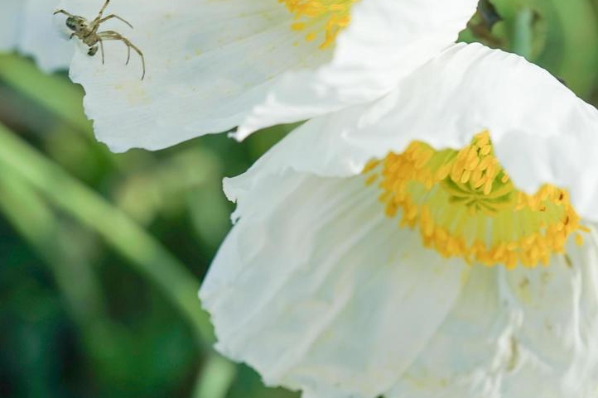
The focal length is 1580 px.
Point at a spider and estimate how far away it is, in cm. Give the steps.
Position in the image: (98, 35)
Endpoints: (57, 9), (144, 60)
Span in pixels = √((144 − 57)² + (60 − 9)²) = 101 px
Physical span ≈ 1.4 cm
Depth = focal length × physical span / span in pixels = 1580 × 1.4 / 101 = 21.9 cm
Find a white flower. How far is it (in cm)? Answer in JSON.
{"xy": [456, 256], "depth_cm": 24.3}
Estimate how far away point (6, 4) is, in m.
0.29
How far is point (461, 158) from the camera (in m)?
0.23
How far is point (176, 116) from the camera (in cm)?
22.4
